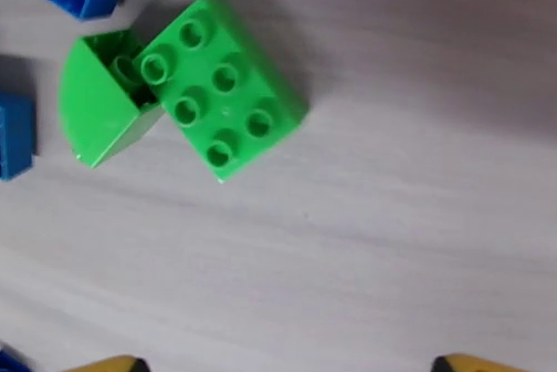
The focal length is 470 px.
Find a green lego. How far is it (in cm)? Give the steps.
Position in the image: (191, 92)
Edge pixels: (169, 25), (268, 149)
Apparent span = √((268 - 169)² + (149 - 25)²) = 159 px
Physical span ≈ 4.6 cm
Distance = focal length · physical span / apparent span = 470 · 4.6 / 159 = 13.6 cm
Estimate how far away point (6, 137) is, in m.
0.15
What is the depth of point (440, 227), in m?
0.15
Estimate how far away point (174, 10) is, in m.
0.14
